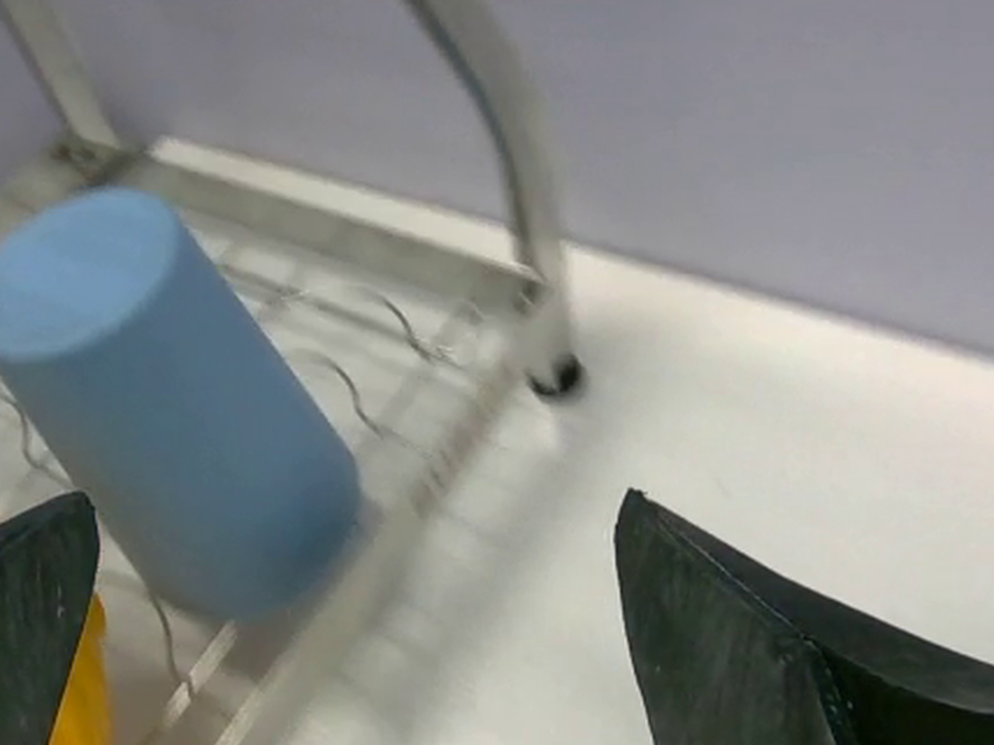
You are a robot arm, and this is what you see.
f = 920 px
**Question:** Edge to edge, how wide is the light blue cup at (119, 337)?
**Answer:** ~6.8 cm.

